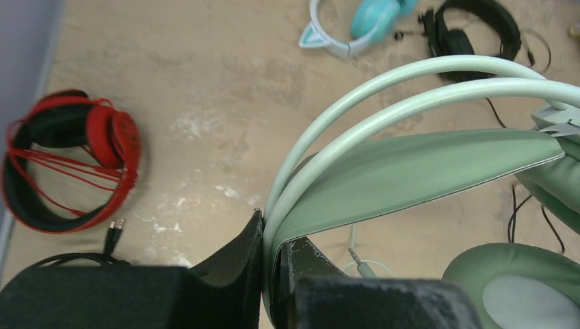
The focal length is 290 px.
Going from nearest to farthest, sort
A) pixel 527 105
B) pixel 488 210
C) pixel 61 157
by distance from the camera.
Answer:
1. pixel 61 157
2. pixel 488 210
3. pixel 527 105

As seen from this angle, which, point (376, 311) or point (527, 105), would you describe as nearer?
point (376, 311)

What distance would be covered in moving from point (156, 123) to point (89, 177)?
0.120 m

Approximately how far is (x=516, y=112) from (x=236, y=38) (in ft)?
1.737

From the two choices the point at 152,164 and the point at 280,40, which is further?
the point at 280,40

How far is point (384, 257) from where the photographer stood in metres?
0.464

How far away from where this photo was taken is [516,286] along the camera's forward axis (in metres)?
0.175

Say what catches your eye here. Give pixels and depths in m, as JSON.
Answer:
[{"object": "mint-green headphones", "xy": [424, 172], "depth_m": 0.102}]

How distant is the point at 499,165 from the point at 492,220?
49.3cm

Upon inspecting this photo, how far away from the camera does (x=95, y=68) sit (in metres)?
0.454

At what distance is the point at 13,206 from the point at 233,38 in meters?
0.391

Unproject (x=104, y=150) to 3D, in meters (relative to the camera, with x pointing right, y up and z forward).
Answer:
(-0.237, 0.021, 0.363)

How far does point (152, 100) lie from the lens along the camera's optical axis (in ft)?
1.499

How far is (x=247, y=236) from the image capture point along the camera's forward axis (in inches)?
4.26

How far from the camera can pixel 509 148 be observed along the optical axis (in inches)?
3.96

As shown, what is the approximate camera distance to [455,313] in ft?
0.106

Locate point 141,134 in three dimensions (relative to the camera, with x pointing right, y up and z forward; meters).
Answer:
(-0.233, 0.050, 0.446)

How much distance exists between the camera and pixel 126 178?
15.13 inches
